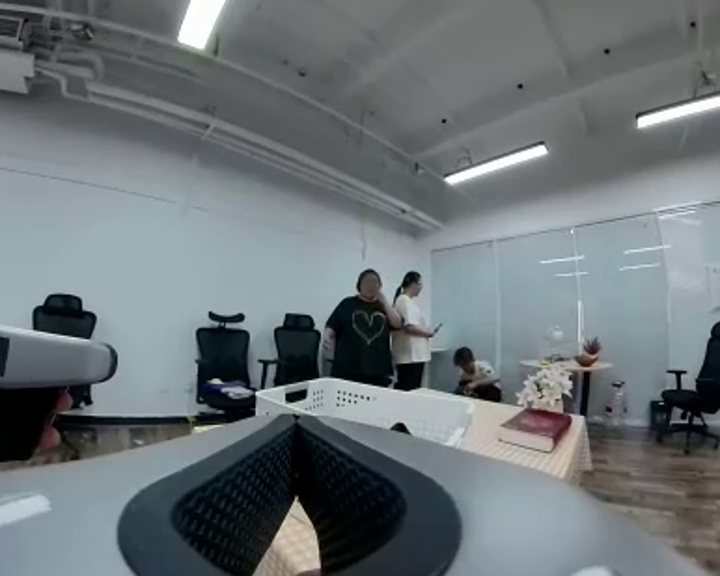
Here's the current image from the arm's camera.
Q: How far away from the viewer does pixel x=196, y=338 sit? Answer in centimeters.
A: It's roughly 215.8 cm from the lens.
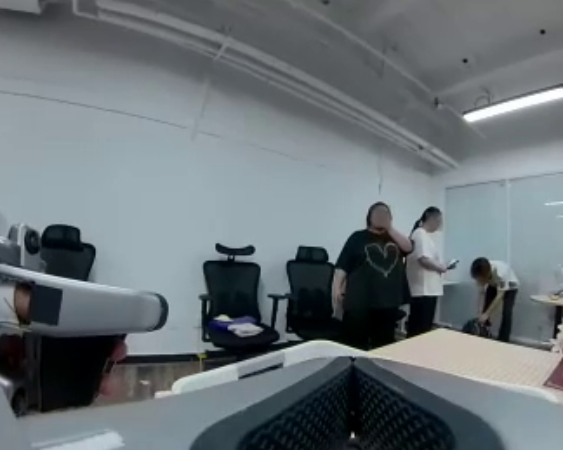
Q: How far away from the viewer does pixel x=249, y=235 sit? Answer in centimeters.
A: It's roughly 257.3 cm from the lens.
